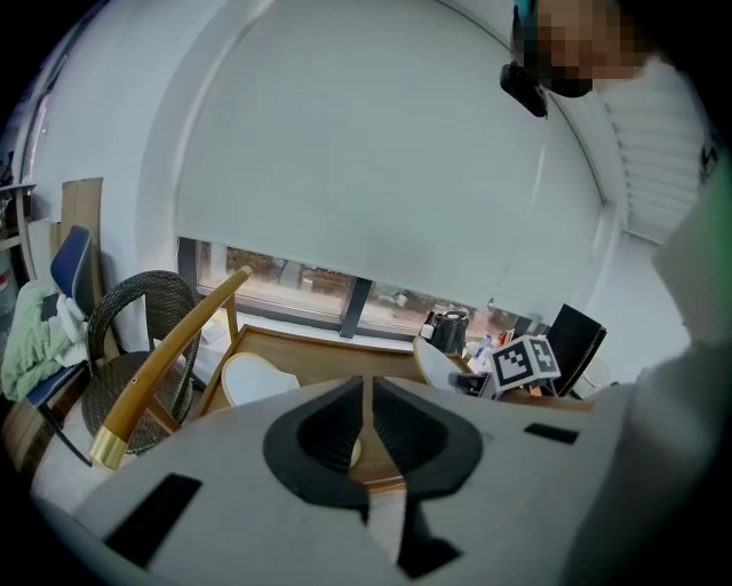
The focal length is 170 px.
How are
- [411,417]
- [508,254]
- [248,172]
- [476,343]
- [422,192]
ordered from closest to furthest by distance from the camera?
1. [411,417]
2. [248,172]
3. [422,192]
4. [508,254]
5. [476,343]

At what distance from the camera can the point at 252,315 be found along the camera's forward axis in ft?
2.667

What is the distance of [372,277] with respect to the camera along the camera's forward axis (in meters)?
0.749

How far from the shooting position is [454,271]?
81.5 cm

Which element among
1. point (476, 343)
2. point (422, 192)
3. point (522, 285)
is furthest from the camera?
point (476, 343)

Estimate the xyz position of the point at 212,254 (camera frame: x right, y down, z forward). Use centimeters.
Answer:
(-91.8, -22.2, 82.6)

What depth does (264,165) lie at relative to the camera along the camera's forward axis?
49.6cm

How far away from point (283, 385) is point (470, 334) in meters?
1.598

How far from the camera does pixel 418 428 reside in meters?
0.066

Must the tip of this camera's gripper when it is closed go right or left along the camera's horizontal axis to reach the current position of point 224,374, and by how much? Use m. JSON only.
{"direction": "left", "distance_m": 0.252}

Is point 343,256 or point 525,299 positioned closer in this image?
point 343,256

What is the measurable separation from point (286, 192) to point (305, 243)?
0.670 feet

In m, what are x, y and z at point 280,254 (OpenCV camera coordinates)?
(-0.335, -0.147, 0.639)

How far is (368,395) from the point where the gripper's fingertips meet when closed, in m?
0.261

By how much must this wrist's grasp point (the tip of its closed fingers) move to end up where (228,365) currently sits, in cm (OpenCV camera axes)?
(-25.5, 8.0, 13.9)

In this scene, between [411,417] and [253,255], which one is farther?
[253,255]

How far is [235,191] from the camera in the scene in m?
0.509

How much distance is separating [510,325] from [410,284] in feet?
5.120

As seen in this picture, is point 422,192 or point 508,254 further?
point 508,254

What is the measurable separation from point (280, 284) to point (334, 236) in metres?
0.499

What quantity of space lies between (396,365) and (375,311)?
0.676m

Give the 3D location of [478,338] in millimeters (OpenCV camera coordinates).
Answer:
(1019, 420, 1364)

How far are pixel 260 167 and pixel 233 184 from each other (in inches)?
4.81

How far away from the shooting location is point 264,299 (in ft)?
2.953

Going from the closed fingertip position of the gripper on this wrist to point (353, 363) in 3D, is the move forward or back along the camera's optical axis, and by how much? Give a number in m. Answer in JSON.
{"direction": "forward", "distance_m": 0.283}

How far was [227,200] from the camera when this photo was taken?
1.690 ft

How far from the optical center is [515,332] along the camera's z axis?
1395 mm
